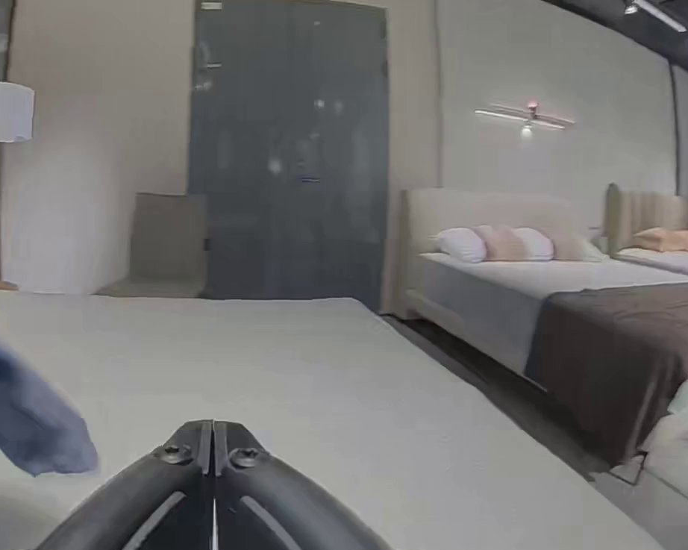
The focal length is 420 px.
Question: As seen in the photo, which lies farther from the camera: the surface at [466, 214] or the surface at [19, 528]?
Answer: the surface at [466, 214]

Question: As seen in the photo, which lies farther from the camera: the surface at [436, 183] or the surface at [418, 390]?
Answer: the surface at [436, 183]

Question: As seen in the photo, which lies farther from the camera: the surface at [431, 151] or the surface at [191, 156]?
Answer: the surface at [431, 151]

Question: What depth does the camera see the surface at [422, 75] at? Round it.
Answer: 3.0 m

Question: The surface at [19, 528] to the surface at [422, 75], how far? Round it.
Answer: 3.4 m

